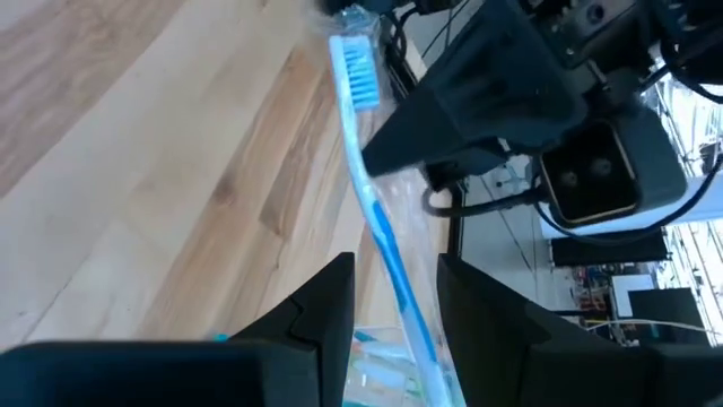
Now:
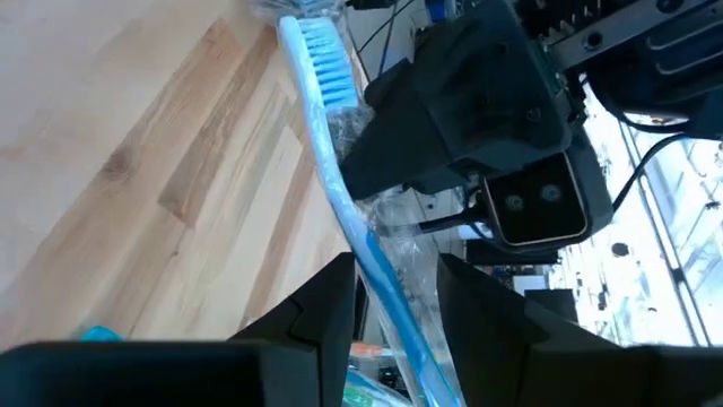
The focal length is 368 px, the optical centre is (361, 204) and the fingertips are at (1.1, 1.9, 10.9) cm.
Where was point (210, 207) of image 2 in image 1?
[302, 221]
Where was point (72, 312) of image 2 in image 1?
[202, 319]
